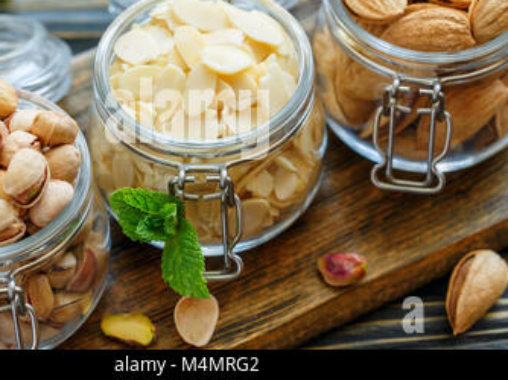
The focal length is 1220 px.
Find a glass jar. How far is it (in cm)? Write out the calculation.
Pixel: (215, 158)
Opposite edges: (99, 43), (297, 216)
Size in pixels = sqrt((297 - 99)^2 + (216 - 43)^2) = 263 px
Real size: about 9.0 cm
Distance = focal length * real size / size in pixels = 1220 * 9.0 / 263 = 41.7 cm
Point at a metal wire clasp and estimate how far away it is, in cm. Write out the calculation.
Pixel: (388, 155)
Opposite edges: (399, 76), (408, 192)
Size in pixels = sqrt((408 - 399)^2 + (192 - 76)^2) = 116 px
Real size: about 4.2 cm
Distance = focal length * real size / size in pixels = 1220 * 4.2 / 116 = 44.2 cm
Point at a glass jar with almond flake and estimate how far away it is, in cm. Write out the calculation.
Pixel: (212, 110)
Opposite edges: (148, 0), (279, 231)
Size in pixels = sqrt((279 - 148)^2 + (231 - 0)^2) = 266 px
Real size: about 9.1 cm
Distance = focal length * real size / size in pixels = 1220 * 9.1 / 266 = 41.7 cm
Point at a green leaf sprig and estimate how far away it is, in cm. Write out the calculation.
Pixel: (166, 230)
Opposite edges: (127, 187), (209, 297)
Size in pixels = sqrt((209 - 127)^2 + (297 - 187)^2) = 137 px
Real size: about 4.6 cm
Distance = focal length * real size / size in pixels = 1220 * 4.6 / 137 = 41.0 cm
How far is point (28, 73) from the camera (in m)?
0.474
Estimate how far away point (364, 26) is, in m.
0.433
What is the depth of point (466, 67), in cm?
42.1
